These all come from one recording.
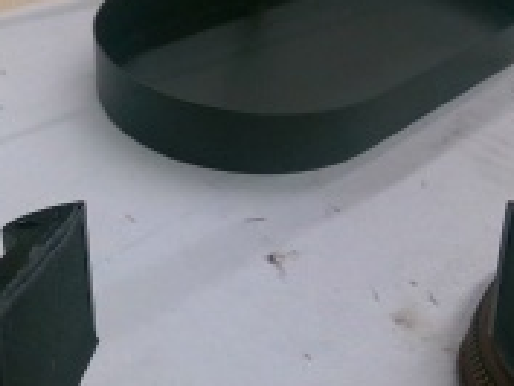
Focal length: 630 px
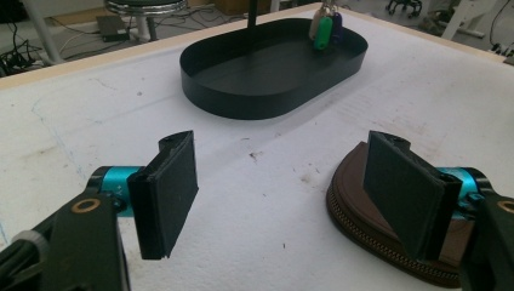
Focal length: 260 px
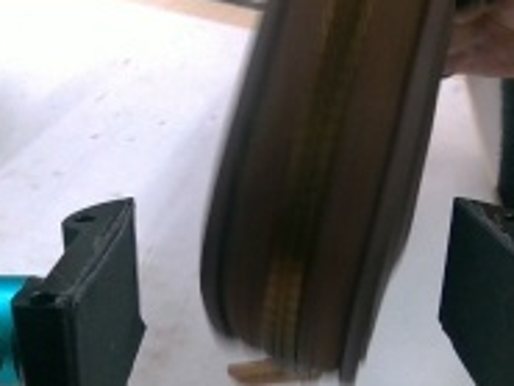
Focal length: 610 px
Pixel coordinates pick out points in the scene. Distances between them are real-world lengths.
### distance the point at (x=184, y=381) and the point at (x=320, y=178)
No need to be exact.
5 inches

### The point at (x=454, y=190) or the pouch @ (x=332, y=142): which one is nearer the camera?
The pouch @ (x=332, y=142)

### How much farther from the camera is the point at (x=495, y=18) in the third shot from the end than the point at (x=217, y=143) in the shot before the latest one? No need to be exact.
7 inches

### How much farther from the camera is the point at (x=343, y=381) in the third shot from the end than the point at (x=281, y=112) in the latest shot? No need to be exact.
3 inches

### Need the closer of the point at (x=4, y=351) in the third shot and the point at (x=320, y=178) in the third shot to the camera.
The point at (x=4, y=351) in the third shot

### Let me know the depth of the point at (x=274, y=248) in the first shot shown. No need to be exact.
9 inches

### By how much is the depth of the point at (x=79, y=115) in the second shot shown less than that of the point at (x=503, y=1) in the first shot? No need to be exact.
7 inches

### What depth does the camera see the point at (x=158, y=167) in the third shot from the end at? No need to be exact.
11 inches

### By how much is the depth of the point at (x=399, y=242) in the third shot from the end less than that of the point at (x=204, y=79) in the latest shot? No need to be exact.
7 inches

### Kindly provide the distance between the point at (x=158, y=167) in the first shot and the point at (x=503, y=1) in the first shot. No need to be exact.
11 inches

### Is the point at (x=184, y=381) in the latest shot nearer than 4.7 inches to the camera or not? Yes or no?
No

